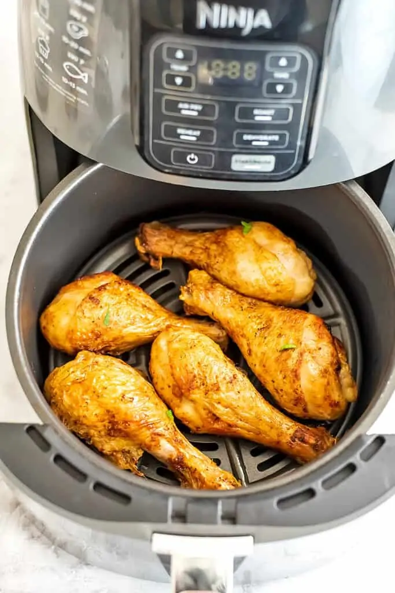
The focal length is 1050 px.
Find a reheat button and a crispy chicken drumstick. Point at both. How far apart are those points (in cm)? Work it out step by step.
Reheat button: at (189, 133), depth ≈ 56.6 cm
Crispy chicken drumstick: at (127, 419), depth ≈ 66.2 cm
Gap across the image ≈ 17.0 cm
Depth gap = 66.2 - 56.6 = 9.6 cm
Distance = sqrt(gap across the image^2 + depth gap^2) = sqrt(17.0^2 + 9.6^2) = 19.5 cm
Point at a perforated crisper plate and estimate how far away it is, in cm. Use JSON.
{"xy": [168, 295], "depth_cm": 77.6}
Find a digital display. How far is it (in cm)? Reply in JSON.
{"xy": [228, 72], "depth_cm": 53.9}
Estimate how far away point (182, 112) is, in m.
0.56
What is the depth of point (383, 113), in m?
0.58
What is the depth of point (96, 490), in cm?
56.8
